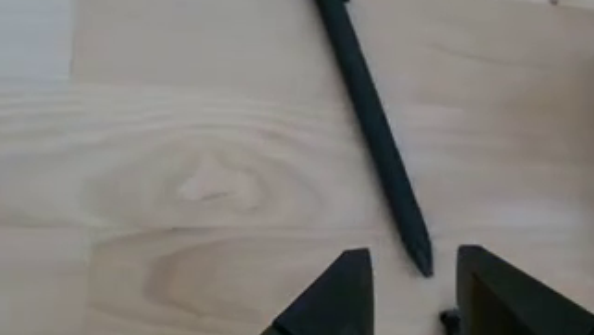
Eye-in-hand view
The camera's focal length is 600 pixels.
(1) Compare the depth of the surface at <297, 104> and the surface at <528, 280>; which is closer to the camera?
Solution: the surface at <528, 280>
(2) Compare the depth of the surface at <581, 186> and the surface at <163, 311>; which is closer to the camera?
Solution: the surface at <163, 311>
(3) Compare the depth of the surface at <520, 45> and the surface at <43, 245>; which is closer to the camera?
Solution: the surface at <43, 245>
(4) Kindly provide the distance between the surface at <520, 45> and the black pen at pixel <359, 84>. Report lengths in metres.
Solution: 0.074 m
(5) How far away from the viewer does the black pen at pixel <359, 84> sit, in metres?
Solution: 0.215 m
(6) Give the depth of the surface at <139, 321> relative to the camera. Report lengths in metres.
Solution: 0.198 m
